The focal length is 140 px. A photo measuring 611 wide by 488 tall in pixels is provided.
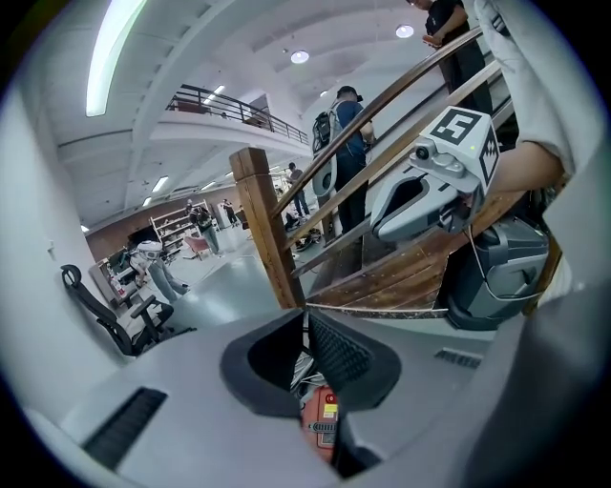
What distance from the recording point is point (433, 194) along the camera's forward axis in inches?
4.89

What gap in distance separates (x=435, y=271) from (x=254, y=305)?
1.598 meters

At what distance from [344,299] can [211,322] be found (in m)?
1.365

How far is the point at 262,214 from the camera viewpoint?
76.1 centimetres

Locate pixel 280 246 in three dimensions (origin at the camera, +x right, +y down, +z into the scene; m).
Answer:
(-0.155, 0.035, 0.859)

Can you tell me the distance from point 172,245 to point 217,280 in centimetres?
486.9

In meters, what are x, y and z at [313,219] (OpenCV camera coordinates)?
(0.039, -0.105, 0.719)

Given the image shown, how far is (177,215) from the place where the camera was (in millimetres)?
4868

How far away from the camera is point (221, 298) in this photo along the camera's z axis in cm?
161.5

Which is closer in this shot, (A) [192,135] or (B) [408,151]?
(B) [408,151]

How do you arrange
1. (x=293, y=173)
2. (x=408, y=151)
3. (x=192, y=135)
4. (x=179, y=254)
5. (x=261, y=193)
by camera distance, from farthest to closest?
(x=179, y=254), (x=293, y=173), (x=192, y=135), (x=408, y=151), (x=261, y=193)

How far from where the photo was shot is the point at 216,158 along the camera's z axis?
11.073 ft

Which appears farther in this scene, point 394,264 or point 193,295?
point 193,295

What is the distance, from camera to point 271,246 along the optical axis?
83.5 centimetres

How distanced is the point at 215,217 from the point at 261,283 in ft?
18.689

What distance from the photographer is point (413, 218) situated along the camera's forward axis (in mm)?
131

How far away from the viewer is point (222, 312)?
4.506 feet
